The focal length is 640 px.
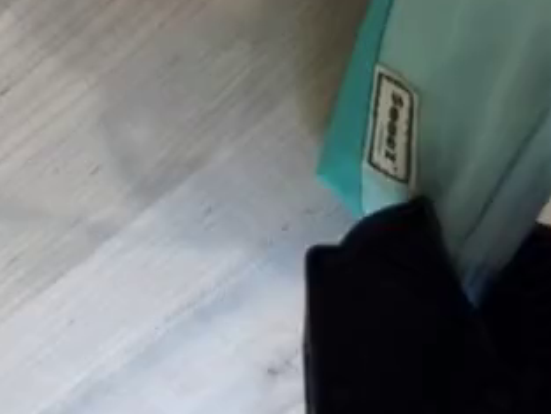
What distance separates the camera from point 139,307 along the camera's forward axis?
0.274 meters

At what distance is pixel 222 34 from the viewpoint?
22.0 cm

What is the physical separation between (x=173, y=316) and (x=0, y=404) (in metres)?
0.086

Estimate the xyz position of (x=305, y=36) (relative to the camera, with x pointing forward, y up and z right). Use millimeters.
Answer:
(225, 61, 11)

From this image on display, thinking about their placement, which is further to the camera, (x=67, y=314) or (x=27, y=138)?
(x=67, y=314)

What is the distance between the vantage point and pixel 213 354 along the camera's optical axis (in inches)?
11.71

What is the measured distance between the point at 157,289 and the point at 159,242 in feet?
0.080

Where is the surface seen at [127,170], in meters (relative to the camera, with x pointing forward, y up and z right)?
(0.240, 0.014, -0.055)

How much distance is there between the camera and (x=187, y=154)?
241mm

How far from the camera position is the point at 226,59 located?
0.224 m

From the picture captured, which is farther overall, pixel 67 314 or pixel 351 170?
pixel 67 314

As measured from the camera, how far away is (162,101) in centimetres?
22.8

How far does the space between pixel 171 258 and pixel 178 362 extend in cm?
5.8

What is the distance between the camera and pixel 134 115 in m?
0.229

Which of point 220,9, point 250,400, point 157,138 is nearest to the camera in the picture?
point 220,9

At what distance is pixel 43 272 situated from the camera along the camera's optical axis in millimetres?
256

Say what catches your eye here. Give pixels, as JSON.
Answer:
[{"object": "small sewn label", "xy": [389, 129]}]

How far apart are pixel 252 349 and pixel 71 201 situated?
0.365 ft
